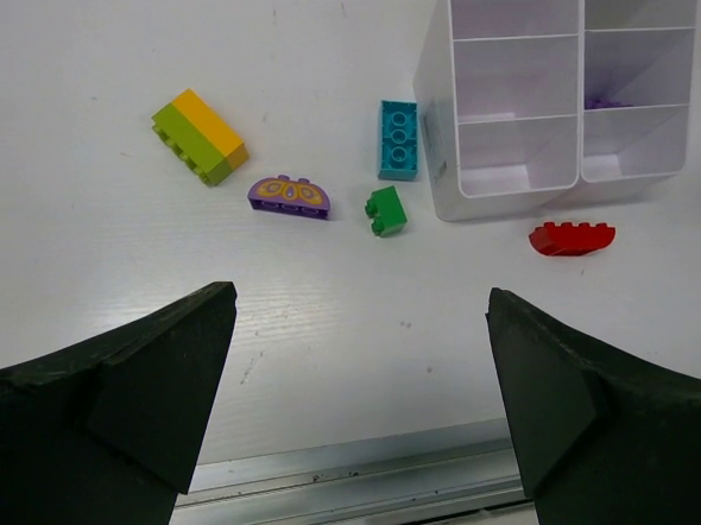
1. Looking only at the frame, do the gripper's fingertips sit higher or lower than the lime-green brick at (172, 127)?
Lower
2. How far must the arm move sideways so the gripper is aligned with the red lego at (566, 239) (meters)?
Right 0.158m
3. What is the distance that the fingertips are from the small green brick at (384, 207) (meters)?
0.221m
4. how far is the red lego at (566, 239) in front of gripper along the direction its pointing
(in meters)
0.163m
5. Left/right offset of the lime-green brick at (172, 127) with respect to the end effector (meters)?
Left 0.154m
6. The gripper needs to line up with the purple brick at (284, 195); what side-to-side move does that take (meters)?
Left 0.067m
